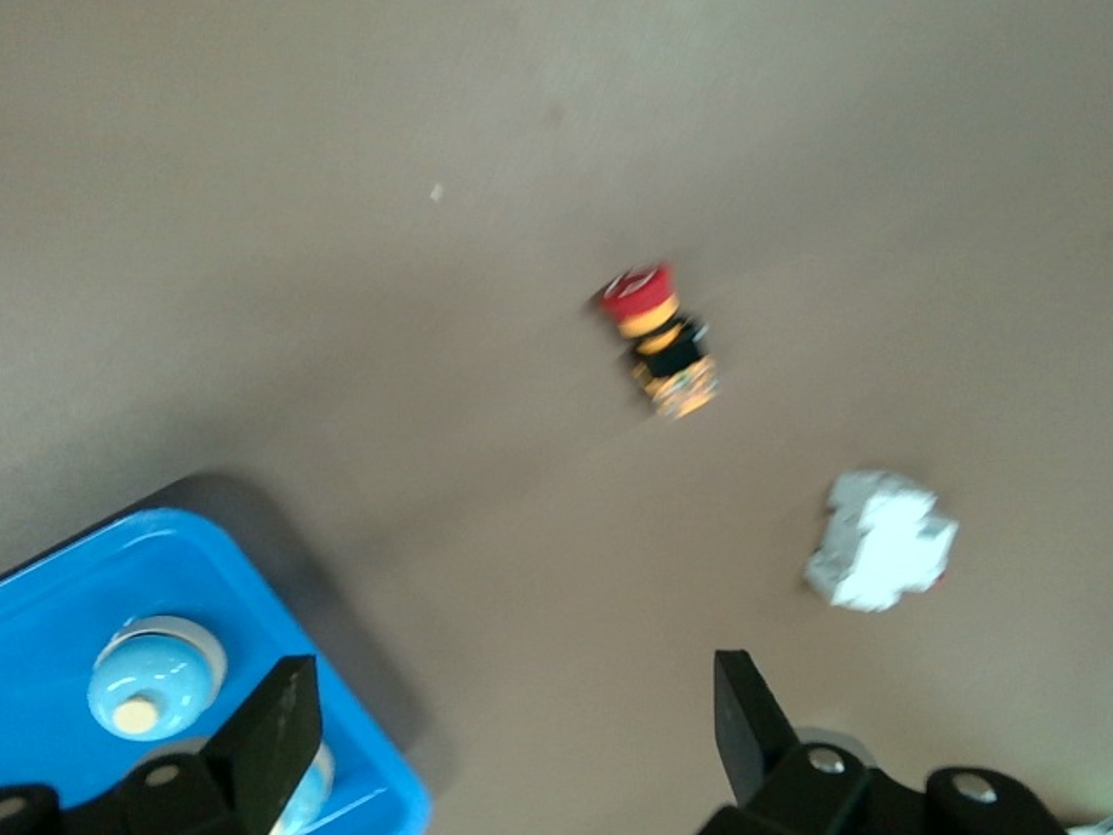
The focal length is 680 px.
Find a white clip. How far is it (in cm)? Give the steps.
Position in the image: (882, 541)
Edges: (862, 611), (904, 476)
Apparent span = sqrt((904 - 862)^2 + (611 - 476)^2) = 141 px
Real span ≈ 8.9 cm
Depth = focal length * real span / apparent span = 680 * 8.9 / 141 = 42.9 cm
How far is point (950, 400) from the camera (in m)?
0.428
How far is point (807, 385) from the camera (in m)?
0.406
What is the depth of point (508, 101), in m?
0.330
